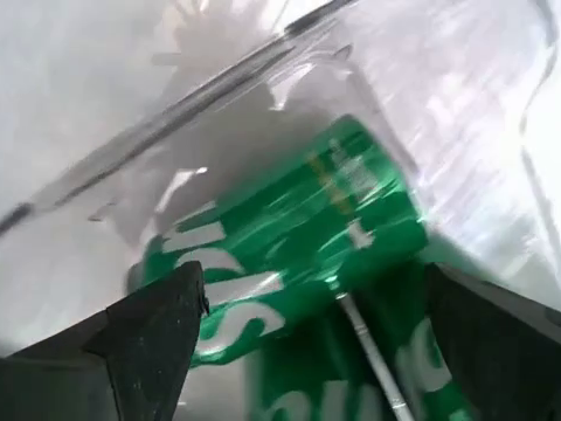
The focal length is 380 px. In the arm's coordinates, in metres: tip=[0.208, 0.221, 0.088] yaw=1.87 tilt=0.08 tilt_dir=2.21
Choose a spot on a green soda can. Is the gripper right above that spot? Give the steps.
Green soda can: pixel (312, 228)
Spot straight below the gripper: (305, 235)
Error right in the image: about 0.003 m
Error up in the image: about 0.002 m
Image right, in the arm's axes = (cos(yaw), sin(yaw)) = (cos(1.87), sin(1.87)) = (-0.295, 0.956)
Image up, in the arm's axes = (-sin(yaw), cos(yaw)) = (-0.956, -0.295)
Move = error right * image right + error up * image up = 0.003 * (-0.295, 0.956) + 0.002 * (-0.956, -0.295) = (-0.003, 0.002) m
Target = tip + move = (0.208, 0.221) + (-0.003, 0.002) = (0.205, 0.223) m
Length of the move = sqrt((-0.003)^2 + 0.002^2) = 0.004 m
Lined up (within 0.02 m)? 0.004 < 0.02, so yes
